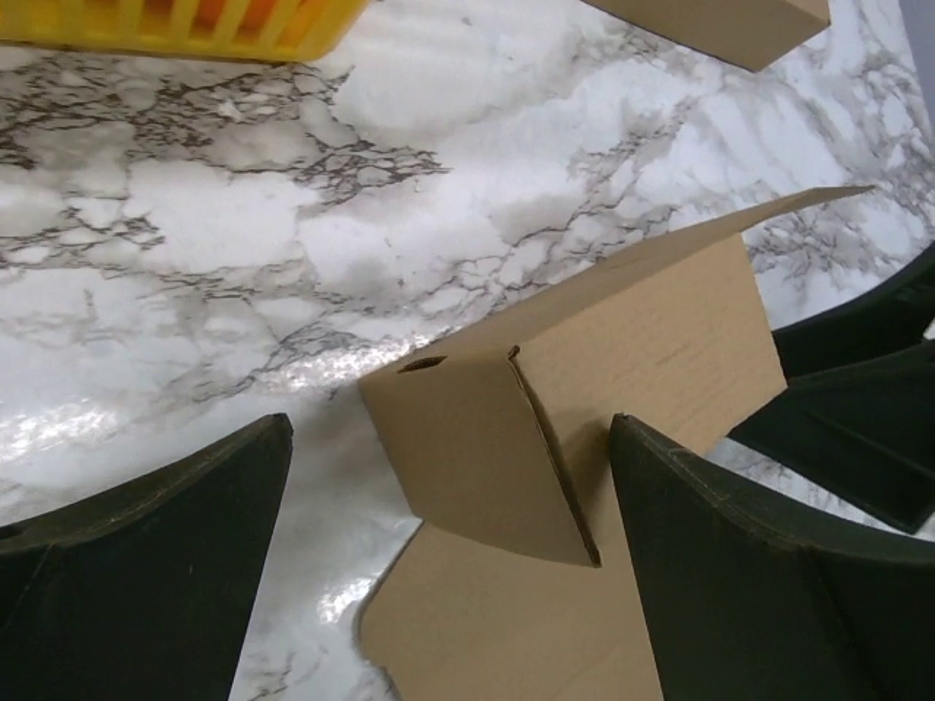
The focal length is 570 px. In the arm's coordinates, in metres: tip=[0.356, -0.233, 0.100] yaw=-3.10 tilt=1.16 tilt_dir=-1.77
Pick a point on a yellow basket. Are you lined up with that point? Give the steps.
Yellow basket: pixel (268, 29)
Spot straight below the gripper: (350, 448)
Offset right in the image ≈ -0.048 m
Offset up in the image ≈ 0.136 m
Image right, in the arm's axes = (cos(yaw), sin(yaw)) = (cos(-3.10), sin(-3.10)) = (-0.999, -0.042)
Image up, in the arm's axes = (-sin(yaw), cos(yaw)) = (0.042, -0.999)
Move = offset right · image right + offset up · image up = -0.048 · (-0.999, -0.042) + 0.136 · (0.042, -0.999) = (0.054, -0.134) m
Goal = tip + move = (0.356, -0.233) + (0.054, -0.134) = (0.410, -0.367) m
Length of the move = √(0.054² + (-0.134)²) = 0.144 m
Lined up (within 0.02 m)? 0.144 ≥ 0.02, so no
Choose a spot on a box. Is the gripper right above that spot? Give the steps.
Box: pixel (507, 602)
Spot straight below the gripper: (350, 448)
Offset right in the image ≈ 0.071 m
Offset up in the image ≈ -0.062 m
Image right, in the arm's axes = (cos(yaw), sin(yaw)) = (cos(-3.10), sin(-3.10)) = (-0.999, -0.042)
Image up, in the arm's axes = (-sin(yaw), cos(yaw)) = (0.042, -0.999)
Move = offset right · image right + offset up · image up = 0.071 · (-0.999, -0.042) + (-0.062) · (0.042, -0.999) = (-0.074, 0.059) m
Goal = tip + move = (0.356, -0.233) + (-0.074, 0.059) = (0.282, -0.174) m
Length of the move = √((-0.074)² + 0.059²) = 0.095 m
Lined up (within 0.02 m)? 0.095 ≥ 0.02, so no
